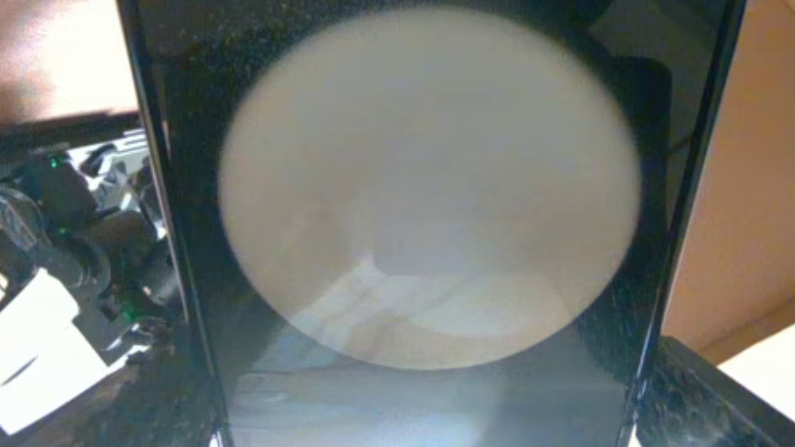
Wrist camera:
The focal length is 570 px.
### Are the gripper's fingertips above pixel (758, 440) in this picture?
yes

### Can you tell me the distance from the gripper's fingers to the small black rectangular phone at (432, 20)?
5.7 centimetres

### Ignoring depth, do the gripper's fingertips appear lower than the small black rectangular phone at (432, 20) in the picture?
yes

